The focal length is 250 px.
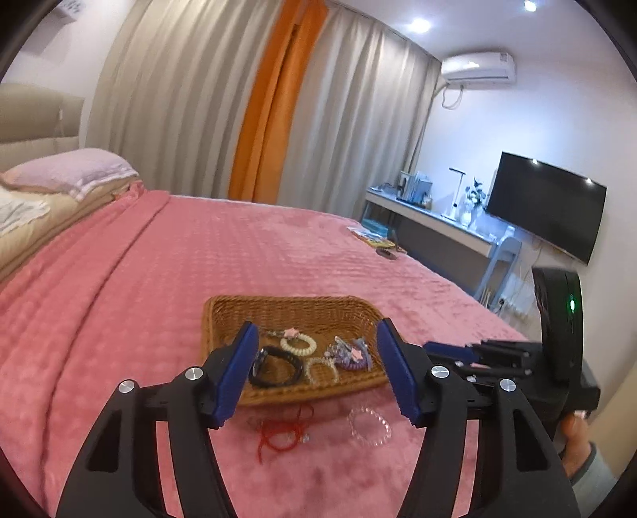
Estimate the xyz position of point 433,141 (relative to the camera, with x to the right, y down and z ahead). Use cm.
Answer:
(117.9, -124.8, 209.0)

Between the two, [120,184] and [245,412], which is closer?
[245,412]

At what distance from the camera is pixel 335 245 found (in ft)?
3.06

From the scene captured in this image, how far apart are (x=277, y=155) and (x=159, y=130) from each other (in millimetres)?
1002

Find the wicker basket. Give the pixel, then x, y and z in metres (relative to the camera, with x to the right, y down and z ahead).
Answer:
(223,309), at (-0.144, 0.068, 0.346)

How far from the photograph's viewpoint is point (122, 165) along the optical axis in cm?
84.0

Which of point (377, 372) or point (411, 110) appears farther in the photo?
point (411, 110)

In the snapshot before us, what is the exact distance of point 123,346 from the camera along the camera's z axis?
25.5 cm

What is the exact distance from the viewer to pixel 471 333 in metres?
0.53

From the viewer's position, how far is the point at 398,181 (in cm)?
233.1

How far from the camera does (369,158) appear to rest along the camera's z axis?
7.115 feet

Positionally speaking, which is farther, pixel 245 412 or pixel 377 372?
pixel 377 372

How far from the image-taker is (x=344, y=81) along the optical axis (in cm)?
173.0

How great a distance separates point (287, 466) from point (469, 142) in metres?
2.45

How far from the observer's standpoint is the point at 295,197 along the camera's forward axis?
2048 millimetres

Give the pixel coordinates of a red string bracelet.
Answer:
(280, 432)

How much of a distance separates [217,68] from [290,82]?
1.994ft

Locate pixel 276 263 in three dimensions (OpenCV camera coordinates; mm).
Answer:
(-113, -1, 658)

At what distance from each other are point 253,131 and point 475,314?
6.107ft
